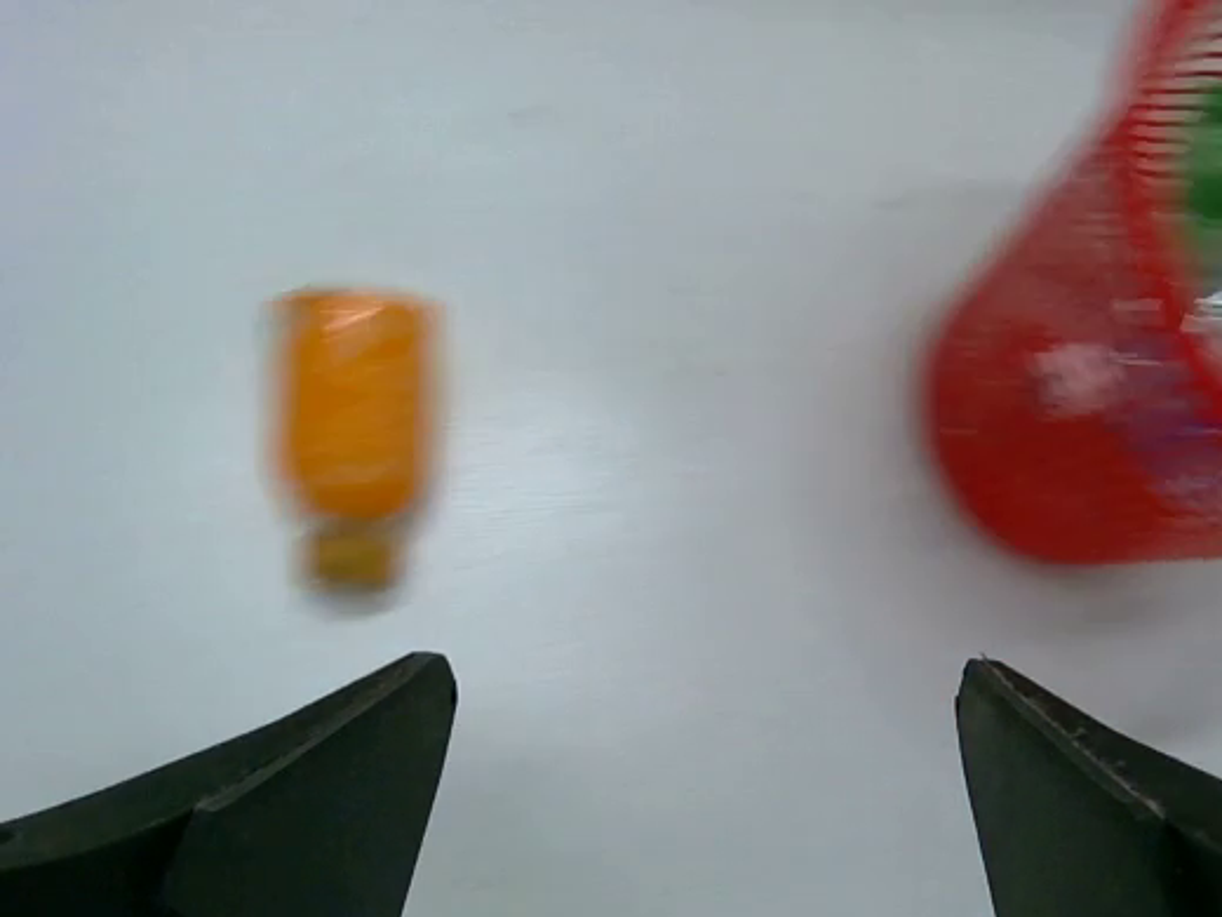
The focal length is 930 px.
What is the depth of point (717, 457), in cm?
46.9
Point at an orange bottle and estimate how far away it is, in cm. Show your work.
Location: (358, 346)
Edges: (347, 584), (356, 292)
Size in pixels = √((356 − 347)² + (584 − 292)²) = 292 px
Real size ≈ 11.9 cm
Depth = focal length × real size / size in pixels = 930 × 11.9 / 292 = 37.9 cm
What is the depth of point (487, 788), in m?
0.410
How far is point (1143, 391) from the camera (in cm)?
34.2
